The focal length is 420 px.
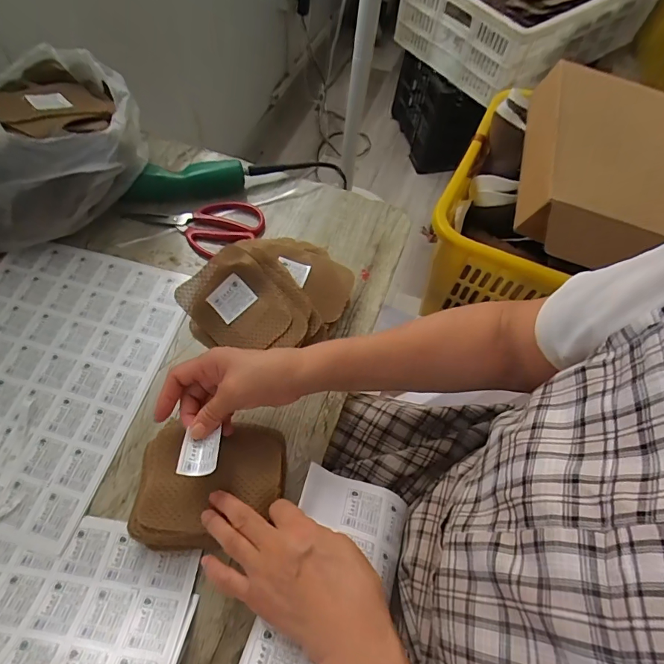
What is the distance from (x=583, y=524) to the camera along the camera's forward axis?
207 millimetres

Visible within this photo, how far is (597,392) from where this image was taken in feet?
0.853

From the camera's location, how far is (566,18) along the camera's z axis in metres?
1.085

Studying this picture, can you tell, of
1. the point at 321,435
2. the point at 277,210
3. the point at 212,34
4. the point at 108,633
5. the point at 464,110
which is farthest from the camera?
the point at 464,110

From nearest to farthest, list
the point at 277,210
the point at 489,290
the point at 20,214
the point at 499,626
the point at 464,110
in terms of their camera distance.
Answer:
1. the point at 499,626
2. the point at 20,214
3. the point at 277,210
4. the point at 489,290
5. the point at 464,110

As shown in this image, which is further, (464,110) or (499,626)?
(464,110)

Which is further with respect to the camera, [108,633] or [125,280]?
[125,280]

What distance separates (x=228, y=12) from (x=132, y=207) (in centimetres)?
90.3

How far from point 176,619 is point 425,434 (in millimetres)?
302

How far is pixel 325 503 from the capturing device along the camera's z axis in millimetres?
379

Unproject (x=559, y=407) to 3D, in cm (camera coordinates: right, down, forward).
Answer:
(14.4, 5.0, 27.8)

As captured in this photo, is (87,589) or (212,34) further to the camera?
(212,34)

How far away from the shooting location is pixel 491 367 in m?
0.400

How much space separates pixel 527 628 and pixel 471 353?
0.233 m

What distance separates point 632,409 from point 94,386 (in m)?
0.467

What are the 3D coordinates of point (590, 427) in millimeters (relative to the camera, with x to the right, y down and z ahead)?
(146, 56, 247)

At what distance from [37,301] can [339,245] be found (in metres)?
0.391

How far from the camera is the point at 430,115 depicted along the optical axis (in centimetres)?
145.6

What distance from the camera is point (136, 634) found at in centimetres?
31.5

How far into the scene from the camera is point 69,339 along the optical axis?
476 mm

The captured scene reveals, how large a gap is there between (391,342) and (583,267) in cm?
52.7

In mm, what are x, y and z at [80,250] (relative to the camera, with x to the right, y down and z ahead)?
(-339, -107, 544)

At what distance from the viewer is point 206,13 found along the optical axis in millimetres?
1175
